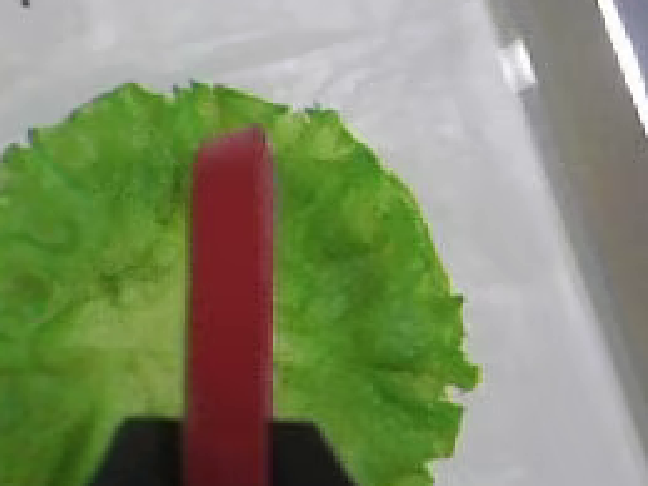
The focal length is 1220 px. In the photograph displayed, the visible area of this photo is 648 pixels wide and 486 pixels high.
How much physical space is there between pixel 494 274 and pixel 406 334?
0.128 feet

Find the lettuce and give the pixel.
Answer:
(63,306)

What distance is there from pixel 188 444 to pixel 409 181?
0.191 metres

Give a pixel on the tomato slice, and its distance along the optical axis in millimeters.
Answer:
(228,286), 107 millimeters

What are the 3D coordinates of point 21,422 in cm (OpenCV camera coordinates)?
(-5.8, 3.4, 23.2)

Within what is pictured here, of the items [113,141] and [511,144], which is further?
[511,144]

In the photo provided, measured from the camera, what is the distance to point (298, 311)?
0.257 meters

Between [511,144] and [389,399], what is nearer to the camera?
[389,399]

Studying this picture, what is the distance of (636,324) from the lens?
0.296 m

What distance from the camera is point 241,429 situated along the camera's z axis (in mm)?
103

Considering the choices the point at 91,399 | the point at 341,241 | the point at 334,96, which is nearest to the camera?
the point at 91,399

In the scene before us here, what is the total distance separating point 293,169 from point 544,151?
0.233 feet

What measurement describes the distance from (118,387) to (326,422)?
44mm

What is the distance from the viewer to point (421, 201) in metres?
0.288

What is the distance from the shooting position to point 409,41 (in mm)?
293

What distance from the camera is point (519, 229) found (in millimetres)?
295

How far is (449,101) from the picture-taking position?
294mm

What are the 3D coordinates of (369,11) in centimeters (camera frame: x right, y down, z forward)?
(1.1, -5.5, 29.1)

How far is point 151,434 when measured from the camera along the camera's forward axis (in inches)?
4.39
